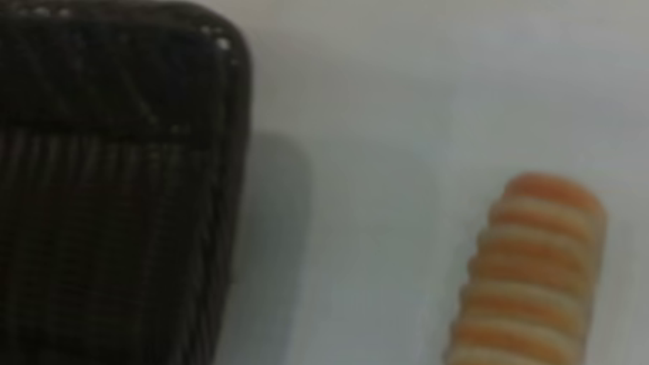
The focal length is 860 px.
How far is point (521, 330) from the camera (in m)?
0.391
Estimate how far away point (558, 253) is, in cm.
40.6
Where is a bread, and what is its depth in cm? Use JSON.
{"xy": [519, 331], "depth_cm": 39.1}
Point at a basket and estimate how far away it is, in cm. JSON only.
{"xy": [105, 105], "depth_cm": 46.6}
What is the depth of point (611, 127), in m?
0.480
